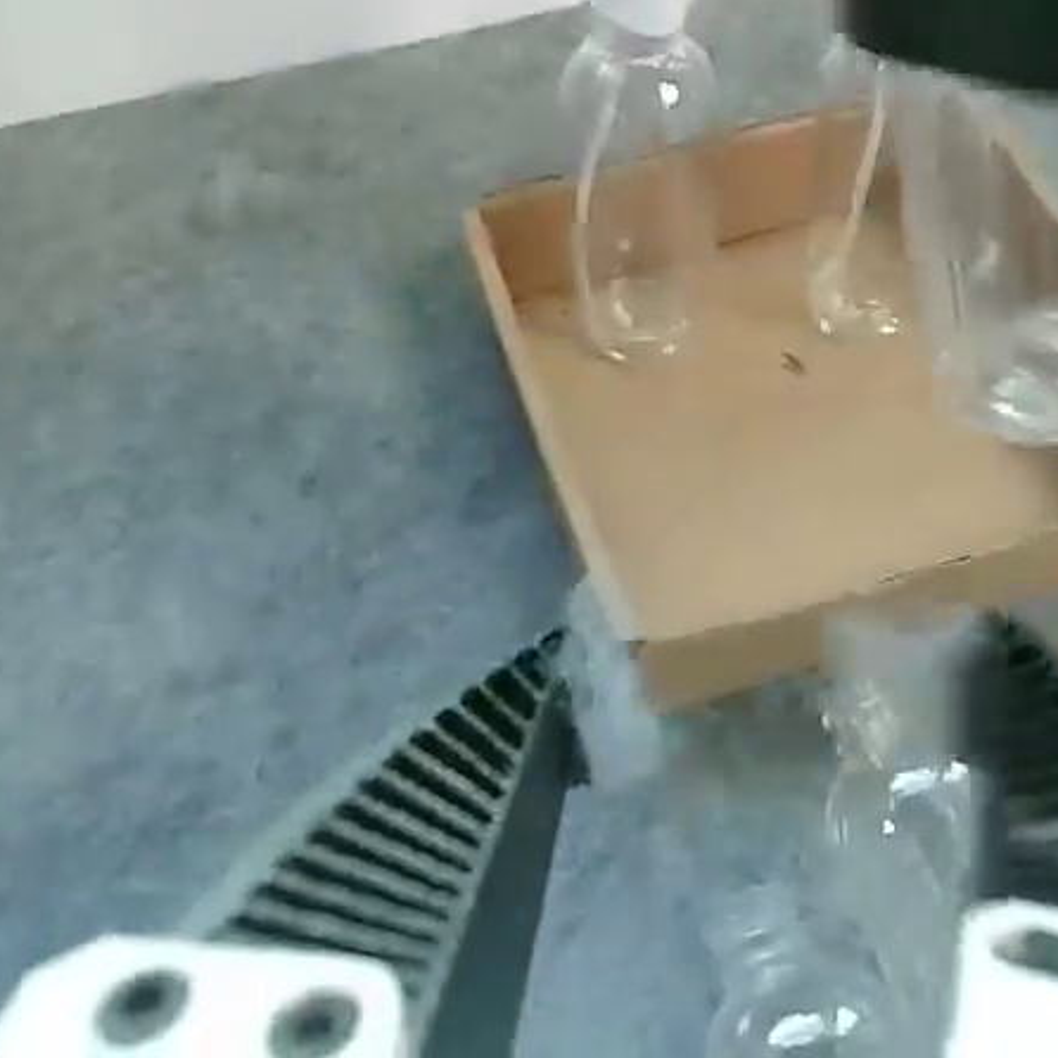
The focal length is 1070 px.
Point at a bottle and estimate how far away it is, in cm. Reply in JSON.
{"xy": [795, 997], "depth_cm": 22.7}
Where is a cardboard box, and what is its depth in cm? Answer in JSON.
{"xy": [767, 477], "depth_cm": 30.1}
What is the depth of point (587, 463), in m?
0.304
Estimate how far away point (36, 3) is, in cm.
37.9
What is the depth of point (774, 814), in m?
0.249
